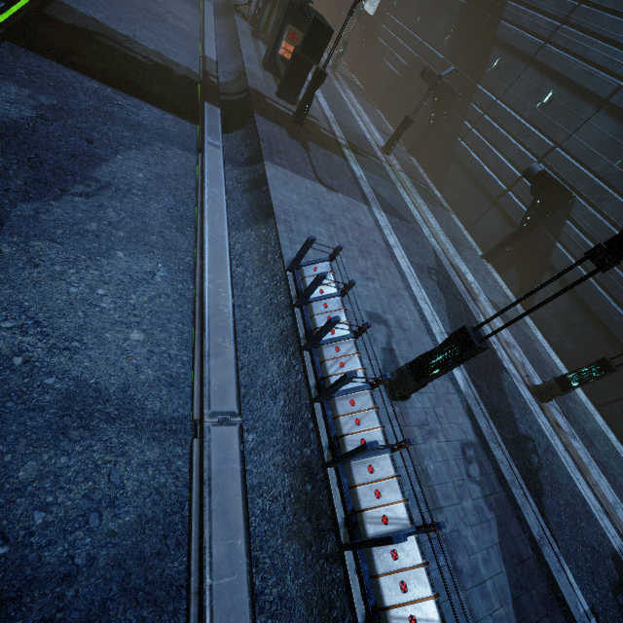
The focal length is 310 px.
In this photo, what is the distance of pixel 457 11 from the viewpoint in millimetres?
23938

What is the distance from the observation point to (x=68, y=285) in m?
6.27

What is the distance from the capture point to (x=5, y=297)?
557cm

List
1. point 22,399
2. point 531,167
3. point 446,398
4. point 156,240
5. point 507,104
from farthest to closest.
point 507,104, point 531,167, point 446,398, point 156,240, point 22,399

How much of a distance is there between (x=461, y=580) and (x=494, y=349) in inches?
332

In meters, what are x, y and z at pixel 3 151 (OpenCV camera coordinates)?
(-7.25, -3.77, 7.33)

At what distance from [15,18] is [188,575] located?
16807 mm

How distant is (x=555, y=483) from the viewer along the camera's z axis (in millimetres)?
8891

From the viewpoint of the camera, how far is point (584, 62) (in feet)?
52.9

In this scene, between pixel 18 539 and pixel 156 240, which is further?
pixel 156 240

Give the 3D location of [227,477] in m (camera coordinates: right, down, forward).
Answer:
(-1.36, 2.68, 5.02)

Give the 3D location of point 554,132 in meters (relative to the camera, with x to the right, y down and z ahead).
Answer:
(13.21, -9.71, 16.94)

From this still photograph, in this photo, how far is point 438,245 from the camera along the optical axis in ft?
52.2

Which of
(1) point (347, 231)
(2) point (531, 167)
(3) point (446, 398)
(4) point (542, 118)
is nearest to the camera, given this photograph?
(3) point (446, 398)

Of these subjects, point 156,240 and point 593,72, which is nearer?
point 156,240

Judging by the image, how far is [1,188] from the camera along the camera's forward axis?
676cm

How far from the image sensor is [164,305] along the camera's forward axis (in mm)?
7109

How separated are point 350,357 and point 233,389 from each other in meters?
2.50

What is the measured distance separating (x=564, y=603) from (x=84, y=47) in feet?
72.1

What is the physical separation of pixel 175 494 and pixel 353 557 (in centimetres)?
304

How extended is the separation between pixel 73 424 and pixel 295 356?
4087mm

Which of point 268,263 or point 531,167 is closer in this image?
point 268,263

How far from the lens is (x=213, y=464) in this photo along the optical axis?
16.5ft
